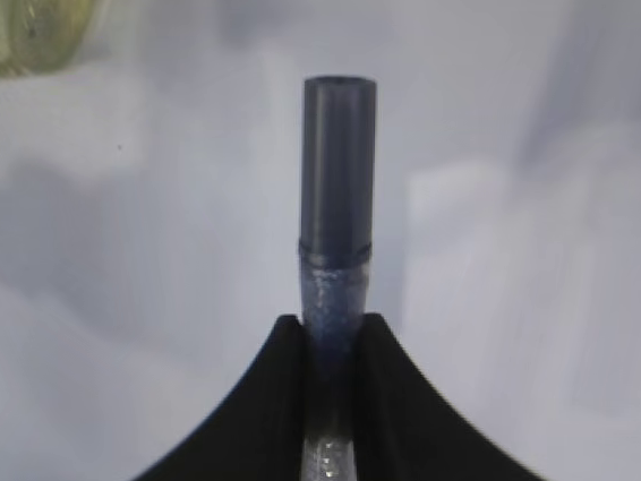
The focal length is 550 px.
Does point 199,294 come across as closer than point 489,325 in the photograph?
No

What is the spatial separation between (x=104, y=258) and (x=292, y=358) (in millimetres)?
156

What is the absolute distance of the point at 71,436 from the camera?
27.5 cm

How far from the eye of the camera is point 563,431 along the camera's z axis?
0.635 ft

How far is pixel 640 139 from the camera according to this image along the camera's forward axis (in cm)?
15.5

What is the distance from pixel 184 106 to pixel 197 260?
59mm

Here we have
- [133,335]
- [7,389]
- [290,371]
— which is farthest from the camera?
[7,389]

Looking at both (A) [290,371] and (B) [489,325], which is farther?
(B) [489,325]

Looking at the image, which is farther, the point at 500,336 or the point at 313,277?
the point at 500,336

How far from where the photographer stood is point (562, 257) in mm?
173

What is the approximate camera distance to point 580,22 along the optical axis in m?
0.149

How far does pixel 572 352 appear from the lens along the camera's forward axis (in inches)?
7.20

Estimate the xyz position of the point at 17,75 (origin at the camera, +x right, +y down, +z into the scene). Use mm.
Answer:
(-113, -62, 208)

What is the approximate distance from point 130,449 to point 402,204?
17.8 cm

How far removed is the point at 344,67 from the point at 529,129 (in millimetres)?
59

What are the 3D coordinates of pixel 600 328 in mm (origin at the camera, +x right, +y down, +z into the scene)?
(89, 28, 177)

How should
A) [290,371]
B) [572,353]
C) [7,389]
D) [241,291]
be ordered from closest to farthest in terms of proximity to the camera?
1. [290,371]
2. [572,353]
3. [241,291]
4. [7,389]

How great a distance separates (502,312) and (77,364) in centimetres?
18.7

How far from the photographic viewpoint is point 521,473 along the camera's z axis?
6.7 centimetres

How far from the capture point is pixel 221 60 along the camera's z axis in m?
0.183

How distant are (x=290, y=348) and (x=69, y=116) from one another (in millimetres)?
154

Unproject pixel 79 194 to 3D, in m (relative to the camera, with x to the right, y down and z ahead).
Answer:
(-0.095, -0.018, 0.221)

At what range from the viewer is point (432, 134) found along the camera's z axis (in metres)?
0.171
